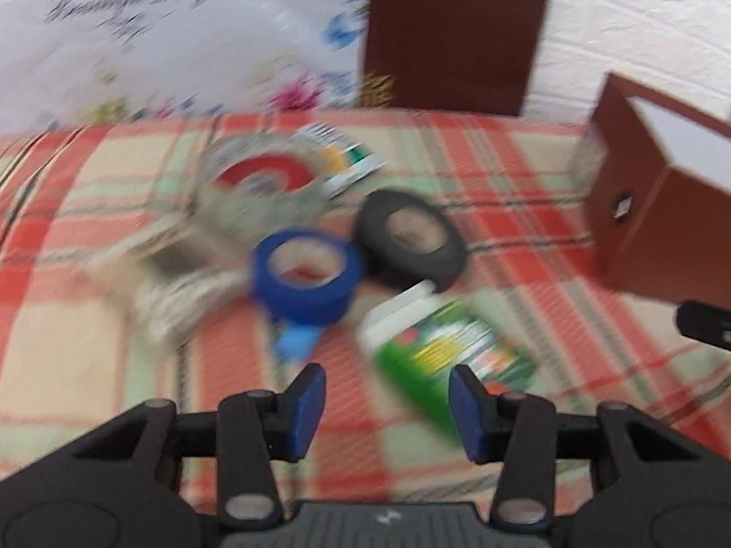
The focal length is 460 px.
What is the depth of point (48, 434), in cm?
15.9
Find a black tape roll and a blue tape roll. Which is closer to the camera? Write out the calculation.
Black tape roll: pixel (409, 242), depth ≈ 26.6 cm
Blue tape roll: pixel (296, 300), depth ≈ 20.7 cm
Comparison: 20.7 < 26.6
Answer: blue tape roll
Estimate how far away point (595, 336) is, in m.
0.258
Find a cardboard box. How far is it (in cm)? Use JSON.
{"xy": [693, 208], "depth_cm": 23.2}
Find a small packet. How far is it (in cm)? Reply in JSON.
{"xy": [172, 273], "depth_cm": 21.4}
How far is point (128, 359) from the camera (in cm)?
19.9
